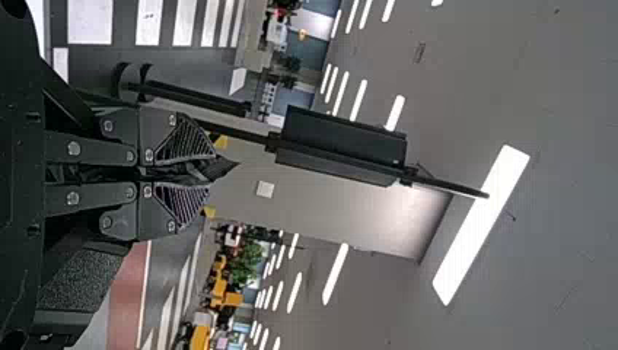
> Can you estimate how far the surface at x=333, y=327 is from the surface at x=397, y=330 in feet? Reply in plain English.
6 feet
> What is the depth value of the surface at x=471, y=305 in feet? Reply in plain English.
It's about 7 feet away.
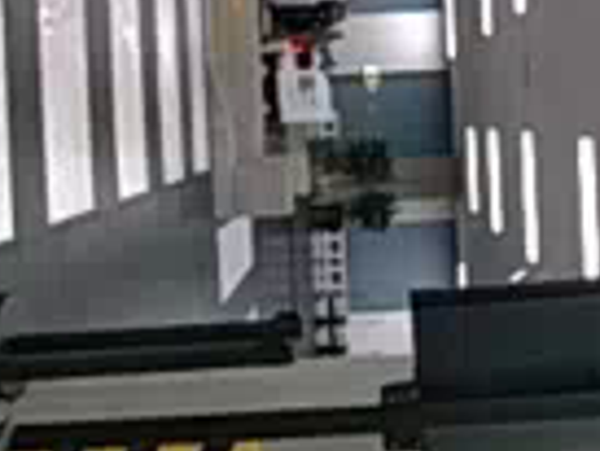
> Can you estimate how far the surface at x=181, y=37 is from the surface at x=155, y=2 in feet? Reply in plain English.
2 feet
> What is the depth value of the surface at x=181, y=37 in feet? Reply in plain English.
It's about 18 feet away.
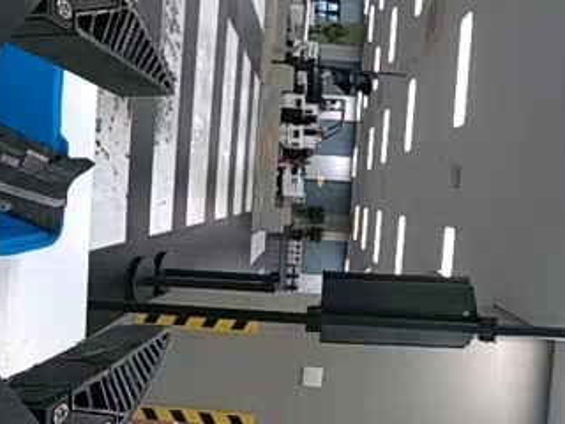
> Can you estimate how far the surface at x=509, y=76 is from the surface at x=553, y=174 in feet? Reply in plain English.
4 feet
> What is the depth value of the surface at x=228, y=80 in feet? Reply in plain English.
It's about 14 feet away.
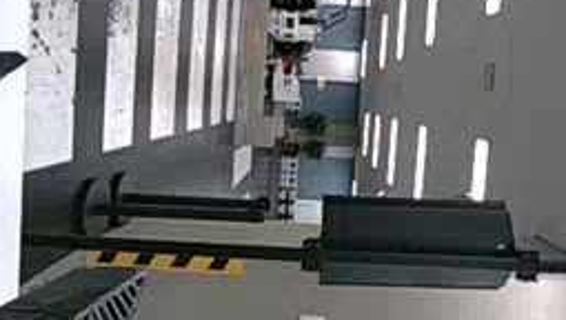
> Can you estimate how far the surface at x=229, y=316 is from the surface at x=329, y=141 in feet? Reply in plain English.
34 feet
> What is the depth value of the surface at x=376, y=130 in feet? Reply in plain English.
It's about 33 feet away.
